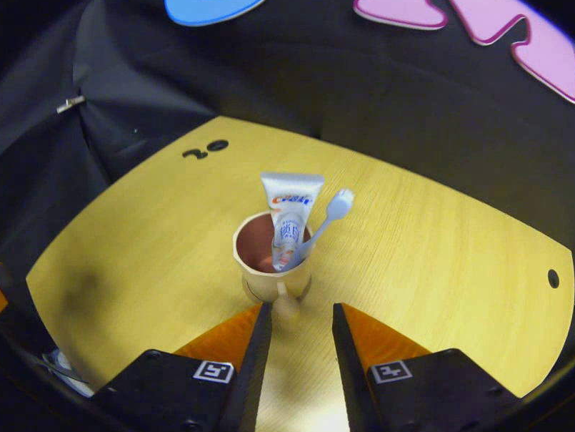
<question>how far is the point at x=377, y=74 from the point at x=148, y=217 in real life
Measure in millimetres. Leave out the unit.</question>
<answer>480</answer>
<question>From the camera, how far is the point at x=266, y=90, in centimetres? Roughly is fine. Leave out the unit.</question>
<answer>41</answer>
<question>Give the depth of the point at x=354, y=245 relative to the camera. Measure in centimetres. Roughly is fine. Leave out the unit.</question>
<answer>32</answer>
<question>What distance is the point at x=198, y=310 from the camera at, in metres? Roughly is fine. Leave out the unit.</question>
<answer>0.27</answer>
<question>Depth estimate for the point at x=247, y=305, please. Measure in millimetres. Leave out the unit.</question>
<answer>277</answer>
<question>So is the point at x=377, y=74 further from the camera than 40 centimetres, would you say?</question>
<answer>No.</answer>
